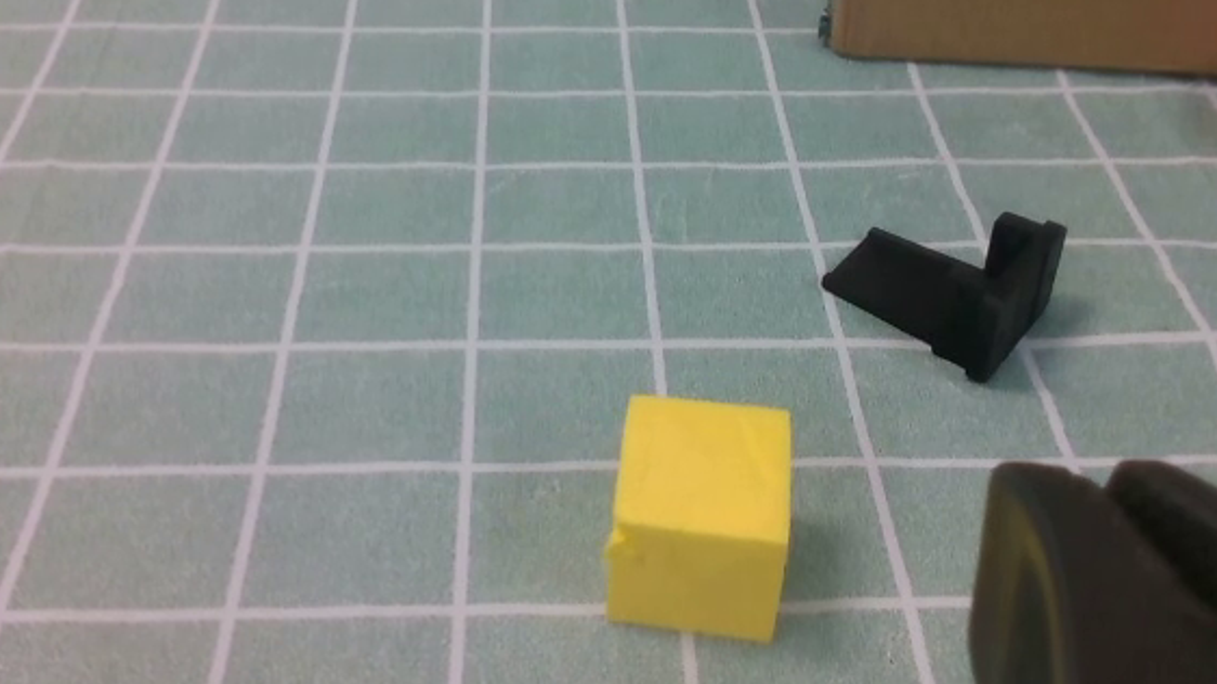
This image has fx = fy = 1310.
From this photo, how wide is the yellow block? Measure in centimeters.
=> 3.5 centimetres
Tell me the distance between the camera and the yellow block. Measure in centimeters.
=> 25.5 centimetres
